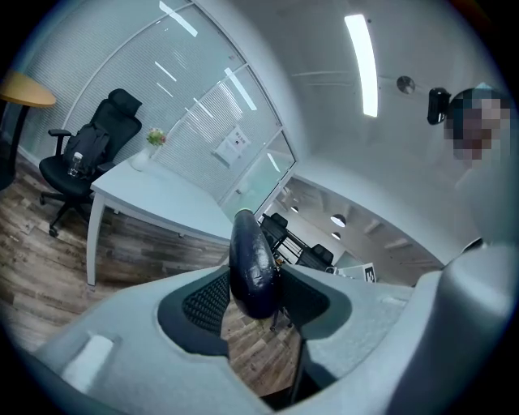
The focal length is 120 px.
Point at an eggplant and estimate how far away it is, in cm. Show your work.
Position in the image: (254, 259)
Edge pixels: (229, 265), (275, 262)
Size in the image = sqrt((275 - 229)^2 + (265 - 262)^2) = 46 px
True size ≈ 4.0 cm
Distance = focal length * true size / size in the image = 120 * 4.0 / 46 = 10.4 cm
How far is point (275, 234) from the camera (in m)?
2.222
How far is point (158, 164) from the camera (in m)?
1.052
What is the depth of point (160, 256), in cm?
104.9
